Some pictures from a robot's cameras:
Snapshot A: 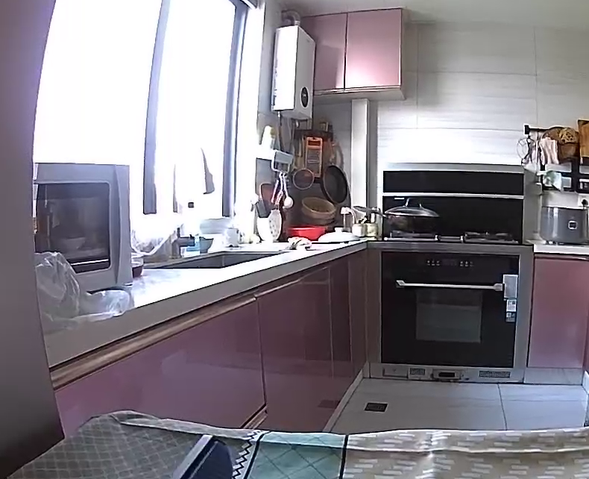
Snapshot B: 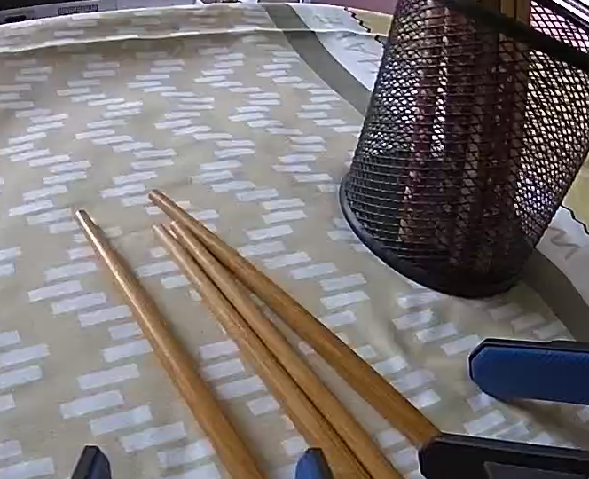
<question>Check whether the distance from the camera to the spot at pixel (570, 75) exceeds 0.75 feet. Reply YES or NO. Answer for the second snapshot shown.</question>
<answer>NO</answer>
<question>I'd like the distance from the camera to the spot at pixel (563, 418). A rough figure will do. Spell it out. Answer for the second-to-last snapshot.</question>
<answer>six feet</answer>
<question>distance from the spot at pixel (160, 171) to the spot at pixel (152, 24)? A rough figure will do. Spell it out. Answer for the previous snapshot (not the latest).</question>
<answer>two feet</answer>
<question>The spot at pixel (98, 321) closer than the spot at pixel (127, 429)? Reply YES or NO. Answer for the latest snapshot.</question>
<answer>NO</answer>
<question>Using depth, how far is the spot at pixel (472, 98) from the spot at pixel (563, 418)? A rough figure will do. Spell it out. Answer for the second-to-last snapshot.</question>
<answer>seven feet</answer>
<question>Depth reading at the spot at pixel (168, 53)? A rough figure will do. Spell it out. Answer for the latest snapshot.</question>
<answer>one foot</answer>
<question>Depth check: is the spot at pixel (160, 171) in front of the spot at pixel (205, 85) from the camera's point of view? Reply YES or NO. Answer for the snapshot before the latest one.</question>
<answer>YES</answer>
